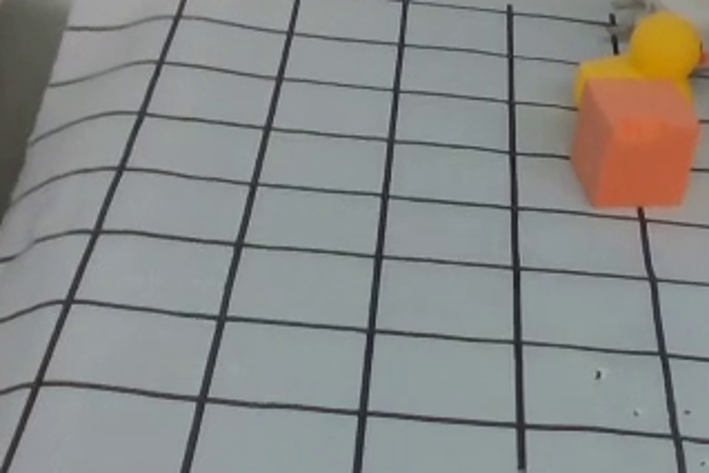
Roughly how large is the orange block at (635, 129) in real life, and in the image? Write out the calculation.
Real size ≈ 4.7 cm
Opposite edges: (635, 81), (635, 205)
Size in the image = 205 - 81 = 124 px
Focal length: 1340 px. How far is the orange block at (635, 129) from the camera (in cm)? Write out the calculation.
Distance from the camera = focal length · real size / size in the image = 1340 · 4.7 / 124 = 50.8 cm
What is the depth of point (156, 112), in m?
0.523
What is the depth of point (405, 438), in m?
0.394
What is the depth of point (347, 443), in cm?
39.0
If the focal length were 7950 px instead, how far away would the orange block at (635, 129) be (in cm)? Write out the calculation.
Distance from the camera = focal length · real size / size in the image = 7950 · 4.7 / 124 = 301.3 cm
